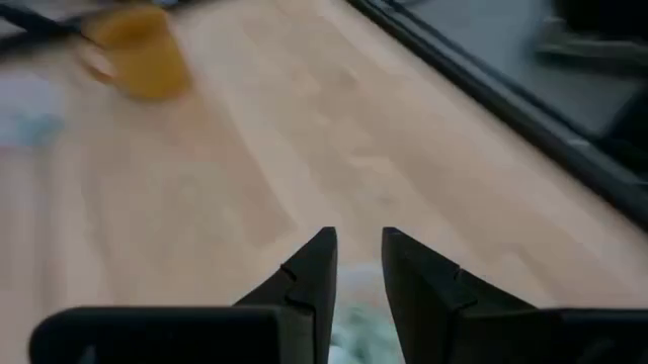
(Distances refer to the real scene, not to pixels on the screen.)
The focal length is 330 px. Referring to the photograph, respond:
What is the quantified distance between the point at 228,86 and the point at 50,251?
0.297 m

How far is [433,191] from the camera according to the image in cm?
36.7

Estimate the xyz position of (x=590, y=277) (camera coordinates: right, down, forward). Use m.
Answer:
(0.250, 0.088, 0.306)

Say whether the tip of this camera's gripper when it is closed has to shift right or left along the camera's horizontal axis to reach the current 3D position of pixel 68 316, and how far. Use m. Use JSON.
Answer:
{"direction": "left", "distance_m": 0.038}

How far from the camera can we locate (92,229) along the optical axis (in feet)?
1.162

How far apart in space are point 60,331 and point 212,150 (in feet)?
1.311

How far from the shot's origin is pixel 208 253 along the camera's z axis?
334 mm

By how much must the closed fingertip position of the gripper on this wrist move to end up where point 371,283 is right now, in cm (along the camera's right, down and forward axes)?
(3.3, 7.6, 20.2)

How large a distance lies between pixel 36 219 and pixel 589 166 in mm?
620

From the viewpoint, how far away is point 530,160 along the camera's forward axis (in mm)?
386

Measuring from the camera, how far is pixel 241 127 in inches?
17.11

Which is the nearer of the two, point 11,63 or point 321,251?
point 321,251

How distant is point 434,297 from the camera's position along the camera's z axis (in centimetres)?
6.5

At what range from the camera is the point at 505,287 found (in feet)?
1.000

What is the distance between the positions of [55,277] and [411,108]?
17.70 inches

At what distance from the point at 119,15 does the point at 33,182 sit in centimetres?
24.8

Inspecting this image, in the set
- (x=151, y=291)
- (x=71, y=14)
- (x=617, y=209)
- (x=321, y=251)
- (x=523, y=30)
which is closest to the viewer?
(x=321, y=251)

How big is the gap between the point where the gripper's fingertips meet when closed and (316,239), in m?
0.021

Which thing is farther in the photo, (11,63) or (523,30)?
(523,30)

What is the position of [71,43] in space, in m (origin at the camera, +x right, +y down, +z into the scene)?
(-0.444, -0.245, 0.567)

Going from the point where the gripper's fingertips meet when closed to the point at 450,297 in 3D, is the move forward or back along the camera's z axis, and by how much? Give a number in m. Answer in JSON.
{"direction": "back", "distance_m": 0.047}

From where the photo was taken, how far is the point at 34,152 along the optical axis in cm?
42.0

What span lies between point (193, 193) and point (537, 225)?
37.4 cm

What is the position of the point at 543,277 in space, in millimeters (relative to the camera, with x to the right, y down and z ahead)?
(206, 89, 308)

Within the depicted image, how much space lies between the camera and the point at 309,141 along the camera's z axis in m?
0.417

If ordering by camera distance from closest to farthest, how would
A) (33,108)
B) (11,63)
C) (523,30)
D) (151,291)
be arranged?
1. (151,291)
2. (33,108)
3. (11,63)
4. (523,30)

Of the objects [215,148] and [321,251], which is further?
[215,148]
